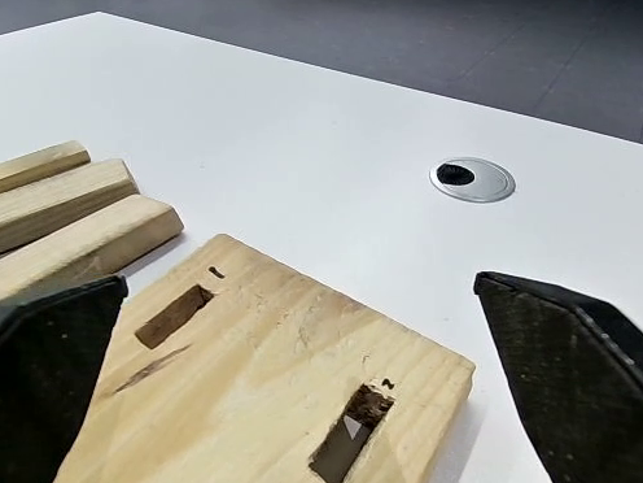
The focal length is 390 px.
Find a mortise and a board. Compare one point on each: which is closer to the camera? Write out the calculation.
Mortise: at (175, 316), depth ≈ 17.2 cm
Board: at (239, 360), depth ≈ 15.0 cm
Compare the depths: 15.0 < 17.2
Closer to the camera: board
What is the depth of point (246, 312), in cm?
16.7
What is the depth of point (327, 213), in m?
0.26
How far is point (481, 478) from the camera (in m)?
0.14
